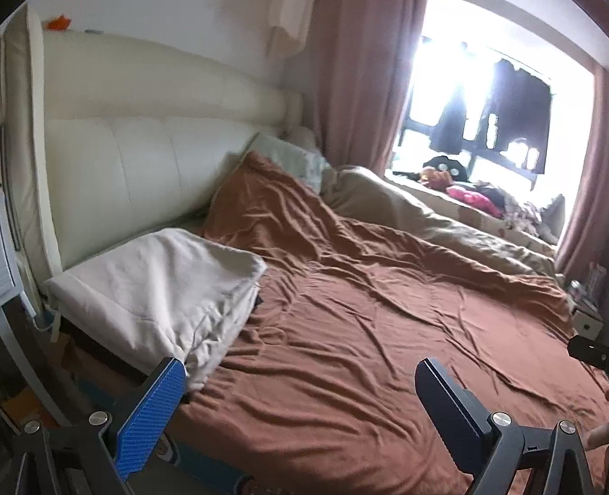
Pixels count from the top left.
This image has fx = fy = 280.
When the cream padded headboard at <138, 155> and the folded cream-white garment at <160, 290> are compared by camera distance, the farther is the cream padded headboard.
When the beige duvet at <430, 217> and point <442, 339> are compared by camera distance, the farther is the beige duvet at <430, 217>.
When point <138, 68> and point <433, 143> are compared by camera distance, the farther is point <433, 143>.
